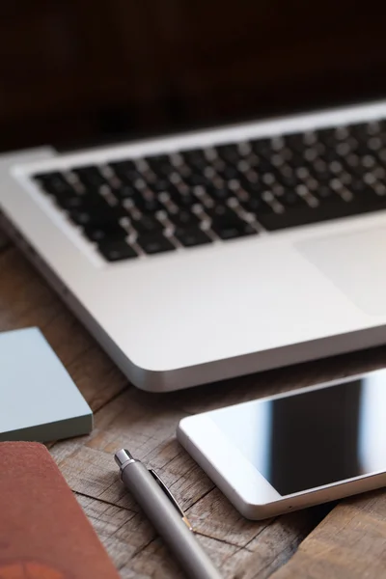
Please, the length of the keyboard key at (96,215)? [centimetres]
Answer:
Roughly 2.8 cm.
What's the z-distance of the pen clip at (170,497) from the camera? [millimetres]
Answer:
492 mm or so.
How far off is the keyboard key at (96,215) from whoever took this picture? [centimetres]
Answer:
Estimated at 64.2 cm.
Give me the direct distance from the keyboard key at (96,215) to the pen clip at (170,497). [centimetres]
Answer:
Around 19.2 cm.
